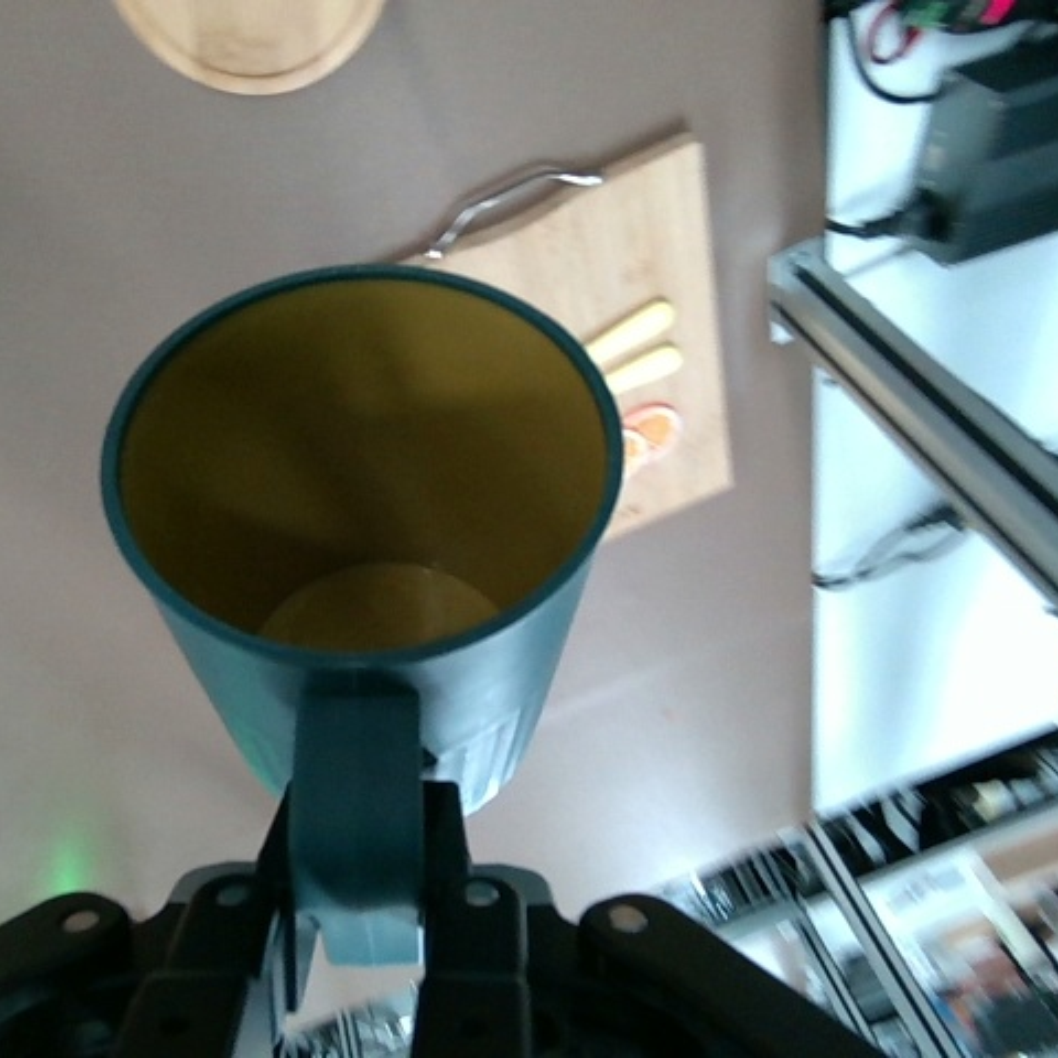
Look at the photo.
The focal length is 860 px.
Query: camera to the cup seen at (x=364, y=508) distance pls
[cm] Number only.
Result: 19.1
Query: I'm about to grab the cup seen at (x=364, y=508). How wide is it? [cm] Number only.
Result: 7.6
